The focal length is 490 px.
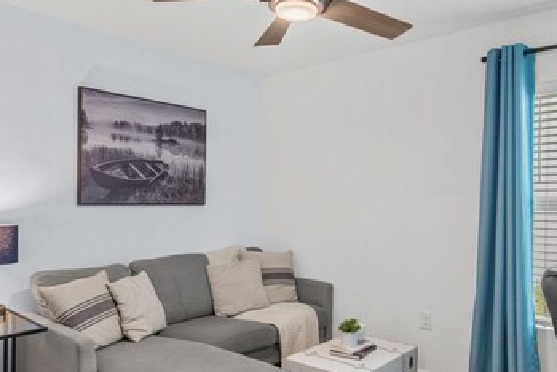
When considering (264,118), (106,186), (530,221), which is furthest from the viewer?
(264,118)

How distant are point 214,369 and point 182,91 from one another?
7.74ft

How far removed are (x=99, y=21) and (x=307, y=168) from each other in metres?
1.92

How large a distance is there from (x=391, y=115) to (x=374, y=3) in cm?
101

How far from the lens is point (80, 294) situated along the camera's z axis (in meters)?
2.85

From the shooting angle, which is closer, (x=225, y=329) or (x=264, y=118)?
(x=225, y=329)

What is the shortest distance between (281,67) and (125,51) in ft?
4.33

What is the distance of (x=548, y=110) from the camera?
3.02m

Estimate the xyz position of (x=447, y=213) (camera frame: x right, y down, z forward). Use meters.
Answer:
(1.17, 0.19, 3.35)

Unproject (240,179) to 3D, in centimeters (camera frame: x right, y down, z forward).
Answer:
(-34, -5, 450)

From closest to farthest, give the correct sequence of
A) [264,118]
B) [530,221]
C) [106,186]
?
[530,221]
[106,186]
[264,118]

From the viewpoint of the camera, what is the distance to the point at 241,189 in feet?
14.8

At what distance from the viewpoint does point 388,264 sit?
3669mm

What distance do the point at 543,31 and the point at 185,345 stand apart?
2824mm

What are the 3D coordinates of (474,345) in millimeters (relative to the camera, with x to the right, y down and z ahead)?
(1246, 1013, 3032)

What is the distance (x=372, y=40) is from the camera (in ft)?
11.7

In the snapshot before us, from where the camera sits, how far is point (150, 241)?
377 centimetres

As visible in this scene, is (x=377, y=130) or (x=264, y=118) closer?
(x=377, y=130)

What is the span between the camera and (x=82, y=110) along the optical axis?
11.2 ft

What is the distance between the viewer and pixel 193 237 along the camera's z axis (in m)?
4.07

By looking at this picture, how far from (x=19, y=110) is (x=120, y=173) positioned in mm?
746

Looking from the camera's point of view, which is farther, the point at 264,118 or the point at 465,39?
the point at 264,118

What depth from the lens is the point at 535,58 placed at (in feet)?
9.86
